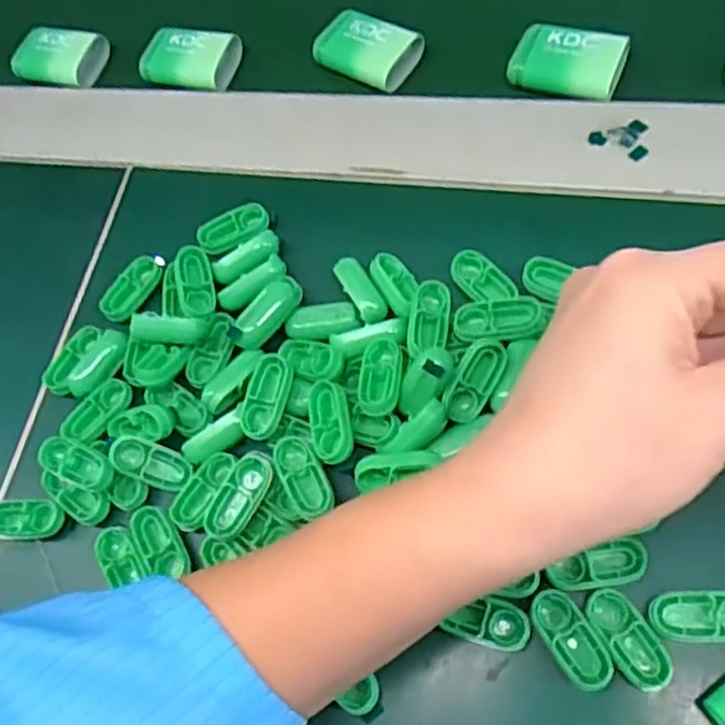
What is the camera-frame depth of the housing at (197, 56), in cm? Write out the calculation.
Edges: (141, 54), (239, 64)
True size across the view ≈ 5.4 cm
Size in the image = √((239 − 141)² + (64 − 54)²) = 99 px
Focal length ≈ 740 px
Depth = focal length × true size / size in the image = 740 × 5.4 / 99 = 40.4 cm
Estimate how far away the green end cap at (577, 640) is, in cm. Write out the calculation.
Edges: (537, 594), (605, 687)
True size across the view ≈ 3.9 cm
Size in the image = √((605 − 537)² + (687 − 594)²) = 115 px
Depth = focal length × true size / size in the image = 740 × 3.9 / 115 = 25.1 cm
